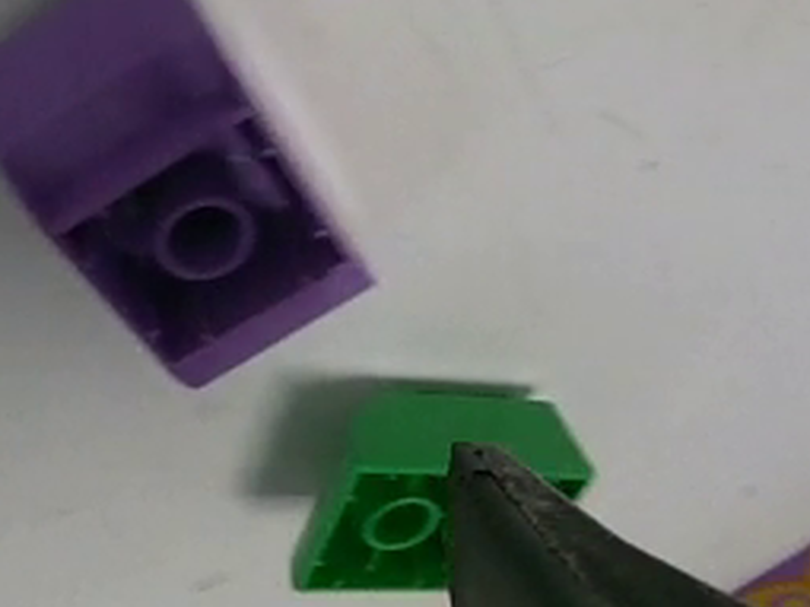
Input: If the green brick seen at x=373, y=535 and the purple brick seen at x=128, y=138 were both pushed leftward across the camera's view, which of the green brick seen at x=373, y=535 or the purple brick seen at x=128, y=138 would be in the lead? Return JSON.
Output: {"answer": "the purple brick"}
Input: Which of the purple brick seen at x=128, y=138 or the green brick seen at x=373, y=535 could be slid right, as the camera sees it, without getting any closer to the other? Return JSON.
Output: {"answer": "the green brick"}
Input: Scanning the photo bottom row first and moving up, which gets encountered later, the purple brick seen at x=128, y=138 or the green brick seen at x=373, y=535? Return JSON.
Output: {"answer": "the purple brick"}
